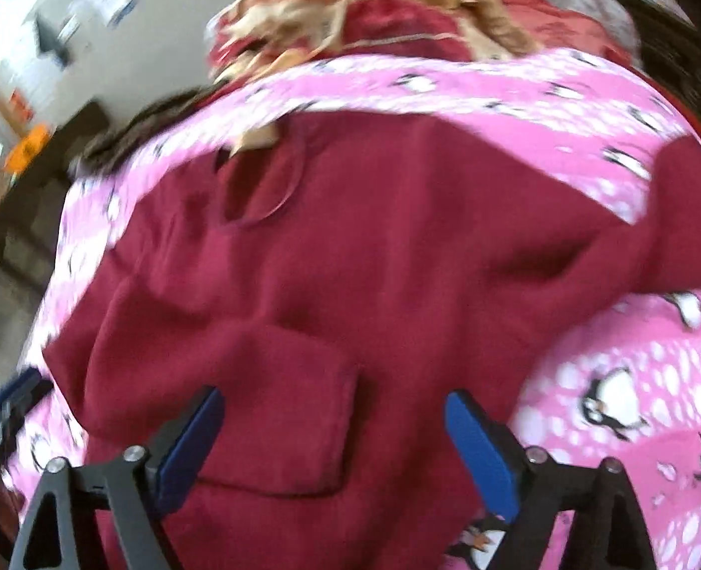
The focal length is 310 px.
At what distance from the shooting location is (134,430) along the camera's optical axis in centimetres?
13.7

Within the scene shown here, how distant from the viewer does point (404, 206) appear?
0.181 m

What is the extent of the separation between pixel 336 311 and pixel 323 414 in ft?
0.181

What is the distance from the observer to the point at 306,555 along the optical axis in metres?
0.106

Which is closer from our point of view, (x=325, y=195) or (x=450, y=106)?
(x=325, y=195)

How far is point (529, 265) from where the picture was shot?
0.158 metres

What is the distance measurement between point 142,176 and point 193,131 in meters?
0.081

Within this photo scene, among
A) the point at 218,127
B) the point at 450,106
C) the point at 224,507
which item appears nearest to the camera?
the point at 224,507

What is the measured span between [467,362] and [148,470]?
132 millimetres

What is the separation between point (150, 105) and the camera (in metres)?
0.331

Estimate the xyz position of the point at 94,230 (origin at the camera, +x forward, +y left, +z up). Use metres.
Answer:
(0.313, 0.357, 0.086)

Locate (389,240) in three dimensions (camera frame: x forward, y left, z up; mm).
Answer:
(174, -22, 26)

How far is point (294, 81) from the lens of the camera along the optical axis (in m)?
0.325

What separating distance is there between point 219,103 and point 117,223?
0.698ft

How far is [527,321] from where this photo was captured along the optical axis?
0.436 feet

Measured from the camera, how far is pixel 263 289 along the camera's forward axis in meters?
0.183

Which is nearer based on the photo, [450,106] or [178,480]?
[178,480]

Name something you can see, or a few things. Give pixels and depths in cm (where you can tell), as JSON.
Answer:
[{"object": "dark brown garment", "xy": [145, 128], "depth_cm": 31.2}, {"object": "dark red long-sleeved sweater", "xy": [396, 244], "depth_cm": 17.1}, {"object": "pink penguin-print bedspread", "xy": [644, 363]}]
